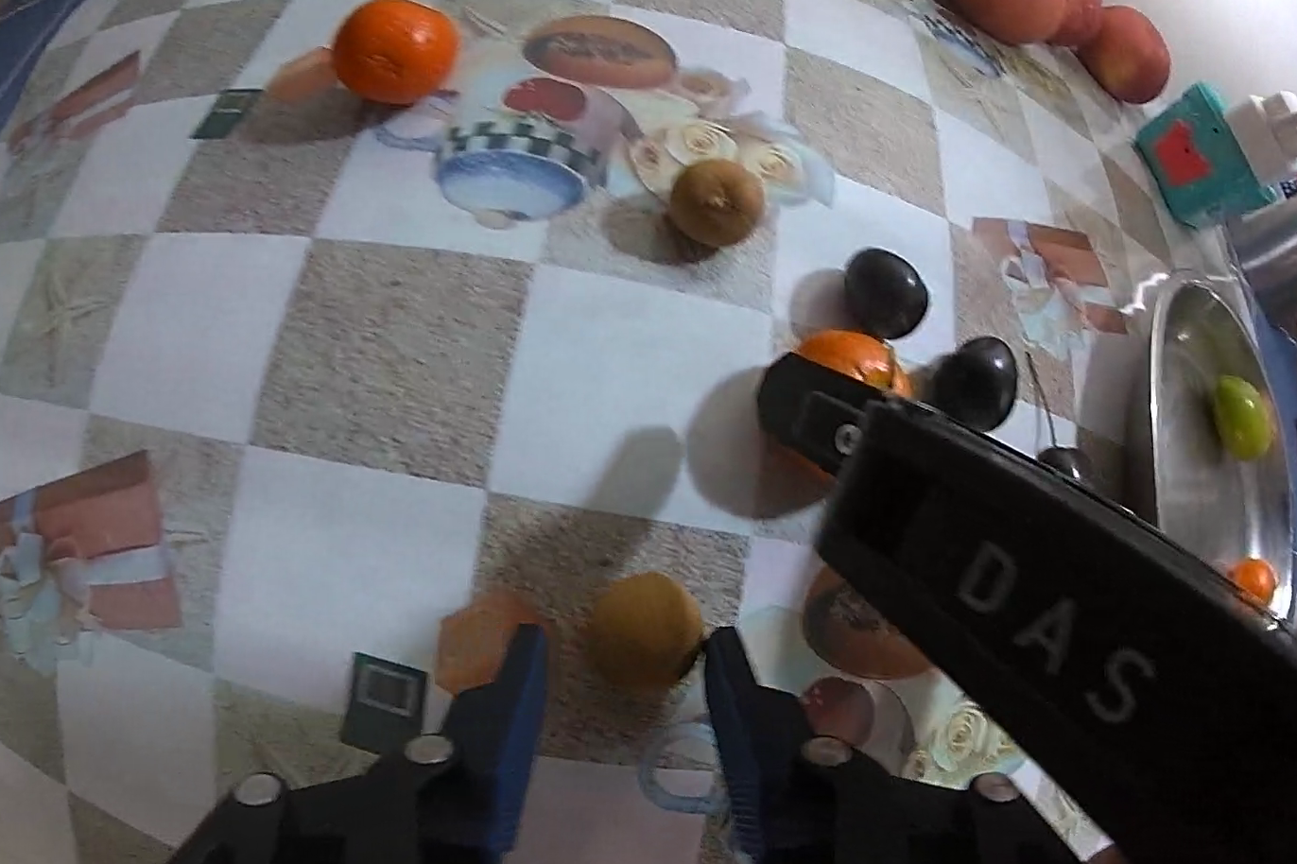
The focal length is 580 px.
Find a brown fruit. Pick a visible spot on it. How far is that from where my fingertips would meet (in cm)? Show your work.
Where the fingertips would meet: pixel (617, 638), depth ≈ 13.1 cm
Brown fruit: pixel (644, 634), depth ≈ 12.0 cm
Forward = object depth - fingertip depth = 12.0 - 13.1 = -1.1 cm
Right of the fingertips ≈ 0.6 cm
Down from the fingertips ≈ -0.4 cm
Straight-line distance = √(forward² + right² + down²) = √((-1.1)² + 0.6² + (-0.4)²) = 1.3 cm
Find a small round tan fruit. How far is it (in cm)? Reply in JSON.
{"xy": [717, 203], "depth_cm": 13.4}
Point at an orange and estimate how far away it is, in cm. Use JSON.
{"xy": [397, 45], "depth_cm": 11.8}
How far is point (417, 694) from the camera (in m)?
0.128
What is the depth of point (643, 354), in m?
0.147
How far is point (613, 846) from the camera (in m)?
0.130
